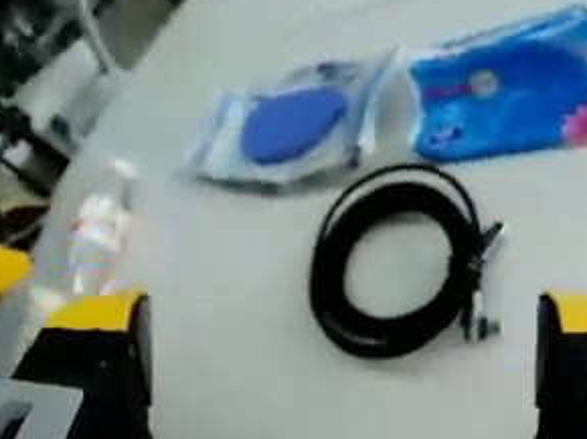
Between pixel x=134, y=27 and pixel x=440, y=61, which is further from where the shot was taken? Pixel x=134, y=27
Between pixel x=561, y=276 and pixel x=102, y=49, which is further from where the shot was taken? Pixel x=102, y=49
Between pixel x=387, y=437 and pixel x=254, y=134, which is further from where the shot was taken? Pixel x=254, y=134
Report the point-to-point distance between pixel x=440, y=61 and pixel x=387, y=437. 22.0 centimeters
Tell me the distance between the camera and pixel x=571, y=195. 18.8 centimeters
